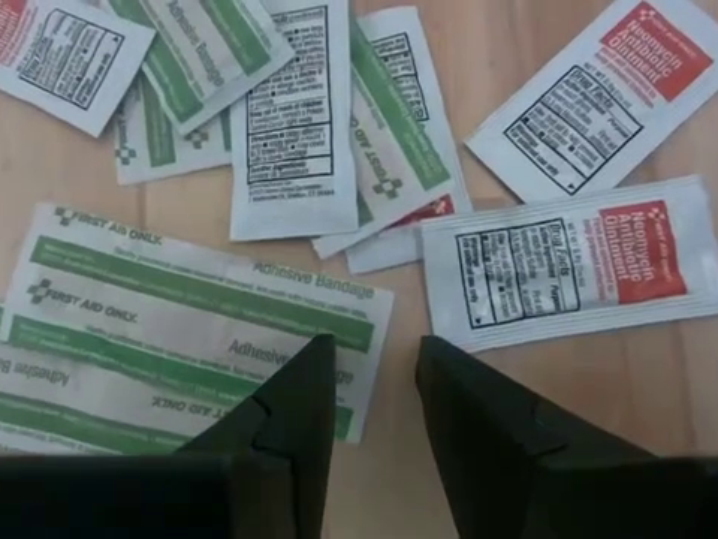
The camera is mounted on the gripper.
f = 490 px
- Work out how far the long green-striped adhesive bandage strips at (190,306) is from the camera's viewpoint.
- approx. 108 millimetres
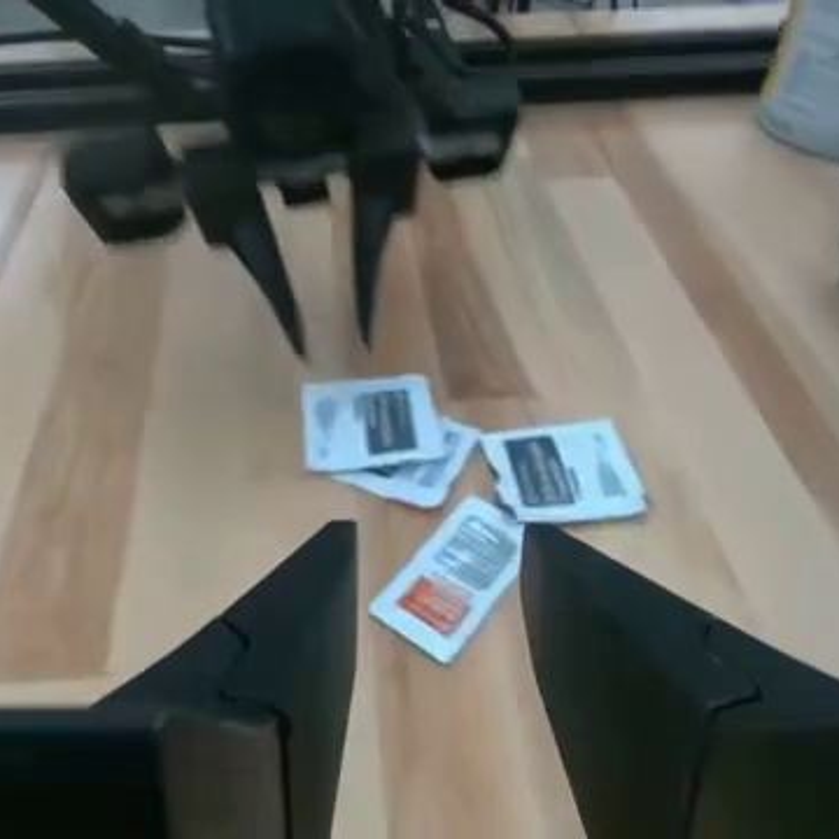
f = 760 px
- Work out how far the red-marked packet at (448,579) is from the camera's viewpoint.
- approx. 269 millimetres
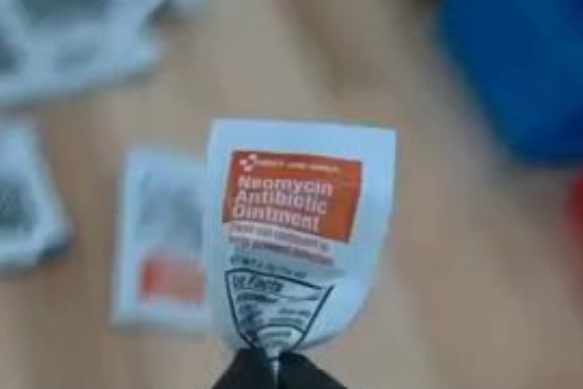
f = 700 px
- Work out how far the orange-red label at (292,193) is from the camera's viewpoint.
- approx. 110 millimetres
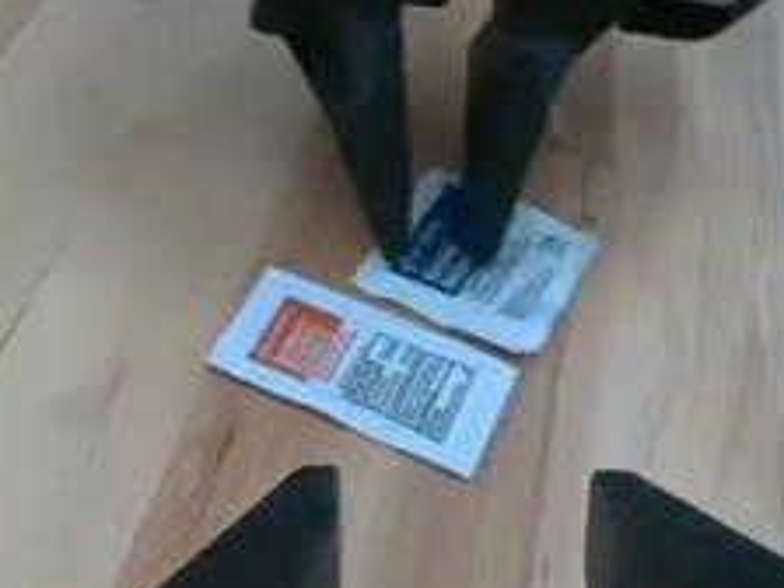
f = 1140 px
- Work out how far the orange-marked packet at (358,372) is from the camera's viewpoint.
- approx. 257 millimetres
